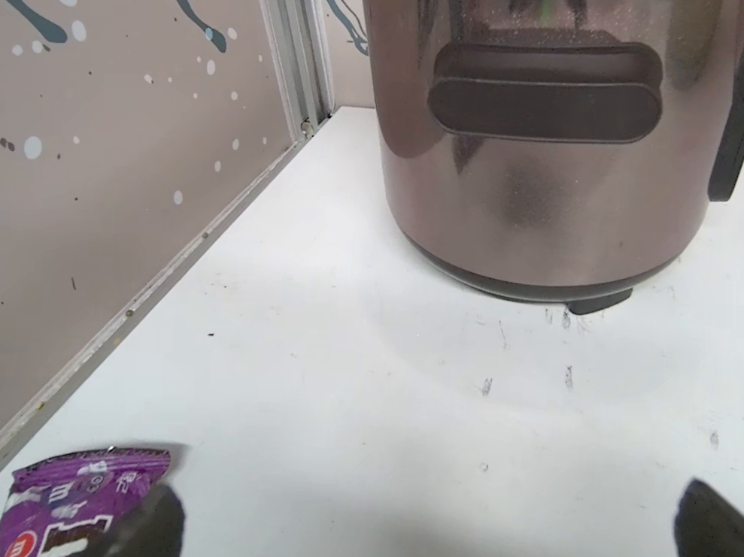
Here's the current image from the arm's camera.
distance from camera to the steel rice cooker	17.0 centimetres
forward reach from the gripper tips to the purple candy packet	7.0 centimetres
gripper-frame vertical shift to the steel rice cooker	7.0 centimetres up
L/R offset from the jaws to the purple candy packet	13.6 centimetres left
